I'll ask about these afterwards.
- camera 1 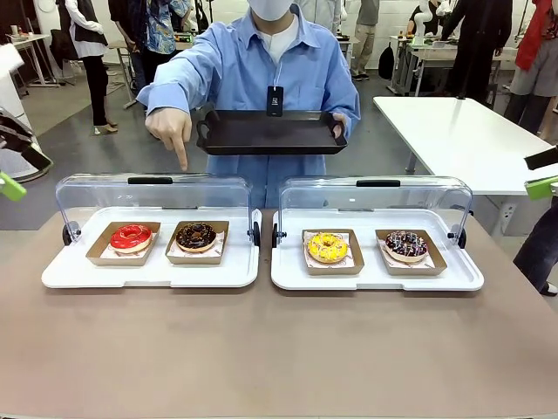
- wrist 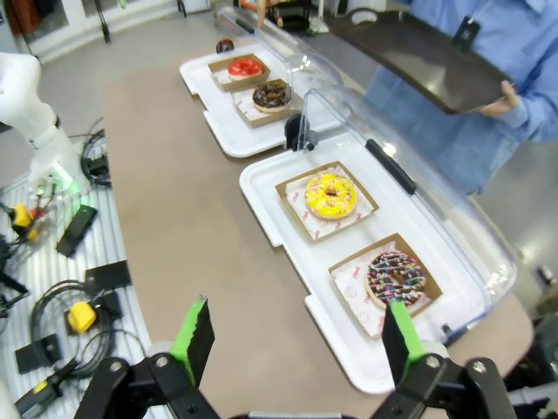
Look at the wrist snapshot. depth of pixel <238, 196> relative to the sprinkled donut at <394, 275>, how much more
Pixel <238, 196> sits 5.4 inches further back.

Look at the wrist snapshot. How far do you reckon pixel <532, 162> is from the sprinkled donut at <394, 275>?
Around 95.5 inches, point to point.

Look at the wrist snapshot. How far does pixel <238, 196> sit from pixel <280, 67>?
Looks like 18.3 inches.

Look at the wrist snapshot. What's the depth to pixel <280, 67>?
Depth: 32.8 inches.

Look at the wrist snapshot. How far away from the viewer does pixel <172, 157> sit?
It's roughly 25.6 inches from the lens.

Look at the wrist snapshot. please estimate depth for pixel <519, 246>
60.0 inches from the camera.

